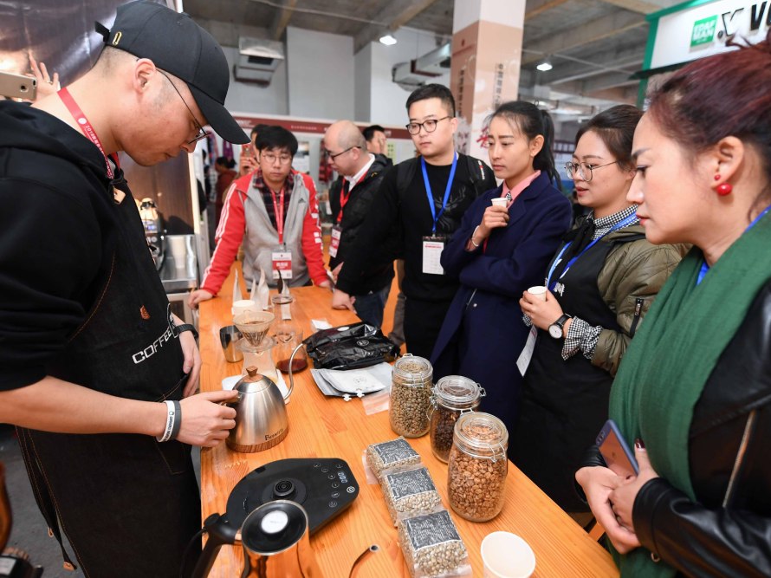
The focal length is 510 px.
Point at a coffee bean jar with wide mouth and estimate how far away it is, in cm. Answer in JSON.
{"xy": [478, 466], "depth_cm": 75.4}
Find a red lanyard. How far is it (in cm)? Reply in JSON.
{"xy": [85, 126], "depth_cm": 76.4}
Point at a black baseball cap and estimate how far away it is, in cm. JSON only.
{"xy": [178, 56], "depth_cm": 80.7}
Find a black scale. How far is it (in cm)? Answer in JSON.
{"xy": [297, 487], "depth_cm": 78.8}
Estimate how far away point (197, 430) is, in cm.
81.9
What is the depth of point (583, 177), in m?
1.162
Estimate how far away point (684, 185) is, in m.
0.635
